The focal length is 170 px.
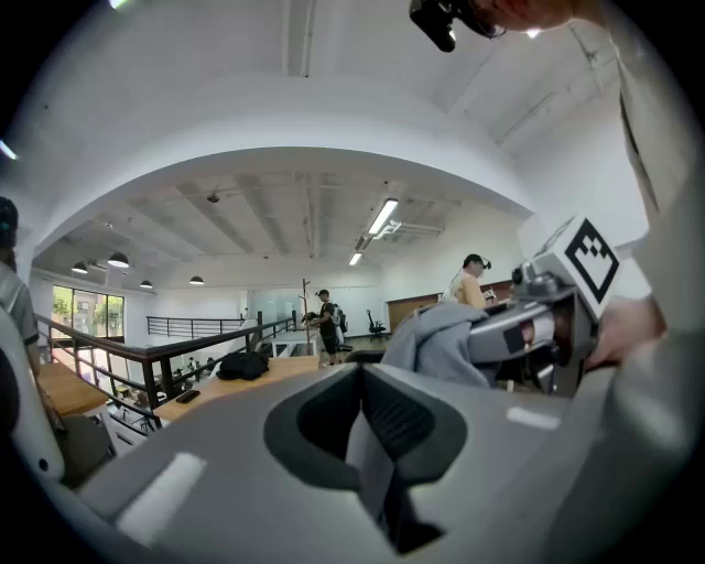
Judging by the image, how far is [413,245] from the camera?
4.803 metres

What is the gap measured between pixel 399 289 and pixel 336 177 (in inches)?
162.53

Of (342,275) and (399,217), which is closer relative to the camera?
(399,217)

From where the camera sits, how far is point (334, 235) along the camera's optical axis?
16.845 ft

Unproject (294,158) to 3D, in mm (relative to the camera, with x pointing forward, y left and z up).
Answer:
(910, 415, 818)

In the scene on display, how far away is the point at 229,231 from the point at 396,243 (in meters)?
5.424

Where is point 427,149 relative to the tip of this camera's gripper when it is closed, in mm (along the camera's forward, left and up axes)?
(970, -566, 1134)

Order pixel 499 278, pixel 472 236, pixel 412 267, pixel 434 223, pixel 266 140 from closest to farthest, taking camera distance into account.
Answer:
pixel 266 140, pixel 499 278, pixel 472 236, pixel 434 223, pixel 412 267

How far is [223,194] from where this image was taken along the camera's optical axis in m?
2.375

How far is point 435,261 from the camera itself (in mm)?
3868

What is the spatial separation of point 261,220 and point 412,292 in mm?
4763

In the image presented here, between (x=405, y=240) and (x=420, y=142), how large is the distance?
13.263 ft

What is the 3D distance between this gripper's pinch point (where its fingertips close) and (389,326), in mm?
6898

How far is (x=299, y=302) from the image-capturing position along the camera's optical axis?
6.613 m

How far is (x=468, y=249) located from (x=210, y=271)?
8.840 metres

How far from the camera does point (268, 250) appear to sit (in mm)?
6321

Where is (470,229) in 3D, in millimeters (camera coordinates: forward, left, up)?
(2787, -2205, 1012)

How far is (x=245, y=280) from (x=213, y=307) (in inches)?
77.11

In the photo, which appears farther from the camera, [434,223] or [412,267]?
[412,267]

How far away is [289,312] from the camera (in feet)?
21.576

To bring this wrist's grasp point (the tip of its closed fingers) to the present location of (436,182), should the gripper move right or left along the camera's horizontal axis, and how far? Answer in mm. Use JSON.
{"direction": "right", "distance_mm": 651}

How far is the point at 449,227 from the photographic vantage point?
3327 millimetres

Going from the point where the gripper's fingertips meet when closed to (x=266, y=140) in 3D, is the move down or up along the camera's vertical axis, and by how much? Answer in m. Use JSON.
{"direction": "up", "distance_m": 0.956}

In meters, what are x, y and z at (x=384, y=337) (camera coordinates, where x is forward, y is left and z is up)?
(6.277, -1.081, -2.207)

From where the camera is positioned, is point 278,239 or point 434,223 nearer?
point 434,223

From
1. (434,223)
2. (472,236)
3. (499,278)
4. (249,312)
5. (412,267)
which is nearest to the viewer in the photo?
(499,278)

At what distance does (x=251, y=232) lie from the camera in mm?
4856
